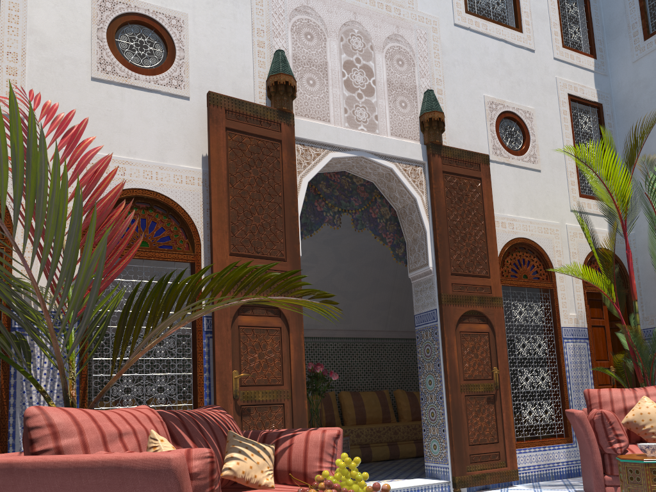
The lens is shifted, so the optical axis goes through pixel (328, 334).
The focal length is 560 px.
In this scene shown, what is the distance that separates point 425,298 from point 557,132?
2.12 meters

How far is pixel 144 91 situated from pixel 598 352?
402 centimetres

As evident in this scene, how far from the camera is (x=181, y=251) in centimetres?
325

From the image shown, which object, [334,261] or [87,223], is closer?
[87,223]

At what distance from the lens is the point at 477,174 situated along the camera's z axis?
14.1 feet

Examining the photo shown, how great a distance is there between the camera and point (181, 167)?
10.8ft

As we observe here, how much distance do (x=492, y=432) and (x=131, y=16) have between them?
3549mm

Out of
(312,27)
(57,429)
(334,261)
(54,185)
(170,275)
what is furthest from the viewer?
(334,261)

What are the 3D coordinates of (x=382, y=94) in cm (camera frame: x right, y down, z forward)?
(40, -174, 406)

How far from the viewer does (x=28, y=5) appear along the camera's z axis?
3036 mm

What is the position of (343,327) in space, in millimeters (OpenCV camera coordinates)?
(176, -86, 6309)

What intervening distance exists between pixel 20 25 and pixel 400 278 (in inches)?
182

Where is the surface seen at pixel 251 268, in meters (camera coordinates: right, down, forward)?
(-0.35, -0.30, 2.58)

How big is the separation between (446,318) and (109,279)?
8.12 ft

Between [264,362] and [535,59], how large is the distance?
12.2 ft

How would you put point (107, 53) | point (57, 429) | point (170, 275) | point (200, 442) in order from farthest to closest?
point (107, 53) > point (170, 275) > point (200, 442) > point (57, 429)

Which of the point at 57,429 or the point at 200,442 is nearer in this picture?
the point at 57,429

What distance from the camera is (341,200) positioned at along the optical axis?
4.09 m

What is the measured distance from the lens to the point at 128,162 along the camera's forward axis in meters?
3.16

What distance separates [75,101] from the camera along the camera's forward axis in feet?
10.1

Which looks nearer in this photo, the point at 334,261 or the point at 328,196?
the point at 328,196

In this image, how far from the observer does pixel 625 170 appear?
13.4 feet

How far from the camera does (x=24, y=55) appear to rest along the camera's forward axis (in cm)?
299
